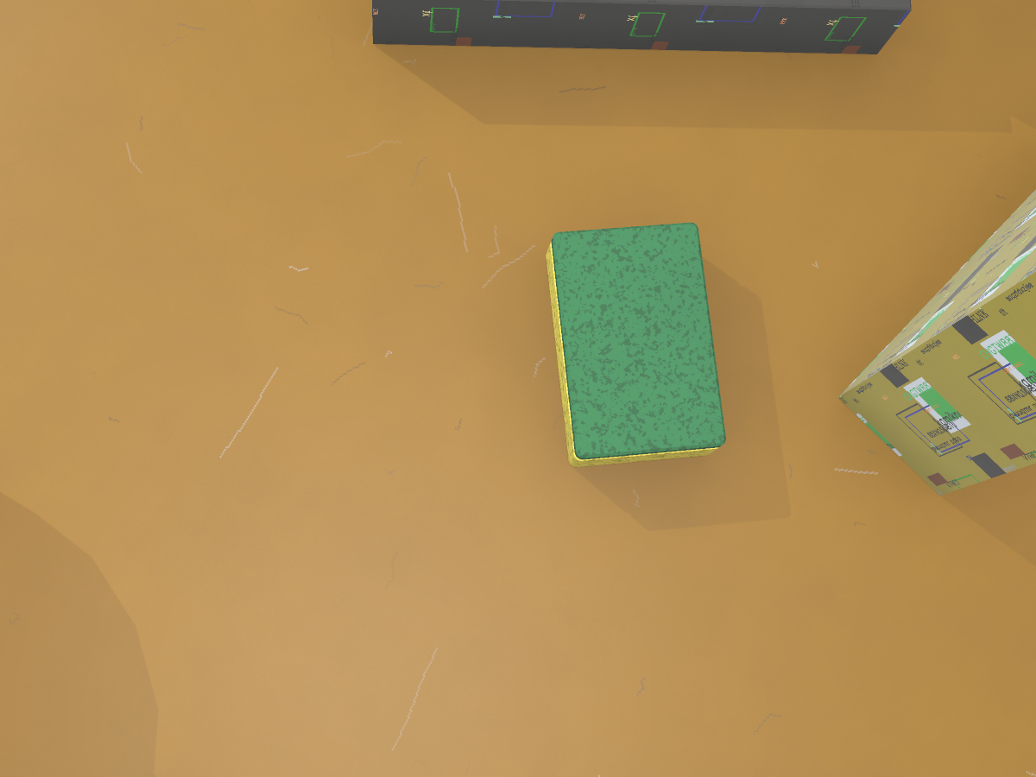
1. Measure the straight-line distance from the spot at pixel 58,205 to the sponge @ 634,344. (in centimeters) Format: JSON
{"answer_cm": 23.7}
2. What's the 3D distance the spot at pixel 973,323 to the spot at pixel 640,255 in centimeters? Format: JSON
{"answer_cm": 14.9}
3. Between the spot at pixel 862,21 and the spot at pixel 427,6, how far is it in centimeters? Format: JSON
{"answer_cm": 17.8}
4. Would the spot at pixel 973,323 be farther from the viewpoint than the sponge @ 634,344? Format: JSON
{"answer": false}
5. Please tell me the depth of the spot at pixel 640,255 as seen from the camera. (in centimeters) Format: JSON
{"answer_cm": 57.1}
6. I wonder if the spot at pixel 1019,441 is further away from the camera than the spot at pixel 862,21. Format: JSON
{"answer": false}
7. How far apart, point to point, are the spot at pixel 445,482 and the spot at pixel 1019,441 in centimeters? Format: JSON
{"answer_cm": 21.5}
